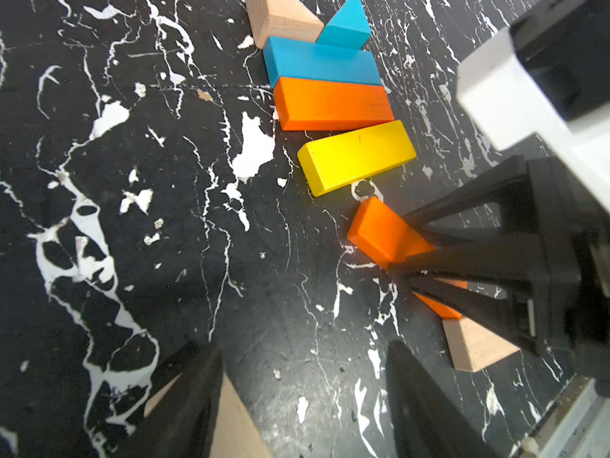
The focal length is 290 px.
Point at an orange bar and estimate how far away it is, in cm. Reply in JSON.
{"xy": [316, 105], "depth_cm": 19.2}
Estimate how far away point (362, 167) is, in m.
0.19
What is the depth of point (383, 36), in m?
0.28
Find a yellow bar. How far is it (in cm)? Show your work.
Position in the image: (339, 160)
Edges: (348, 132), (365, 178)
Apparent size = √((365 − 348)² + (178 − 132)²) = 49 px
True size ≈ 3.1 cm
Distance from the camera = focal length × true size ÷ apparent size = 290 × 3.1 ÷ 49 = 18.3 cm
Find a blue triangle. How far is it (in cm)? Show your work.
Position in the image: (345, 32)
Edges: (334, 14), (366, 40)
Apparent size = √((366 − 334)² + (40 − 14)²) = 41 px
True size ≈ 3.0 cm
Distance from the camera = focal length × true size ÷ apparent size = 290 × 3.0 ÷ 41 = 21.2 cm
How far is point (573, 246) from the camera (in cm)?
11.5
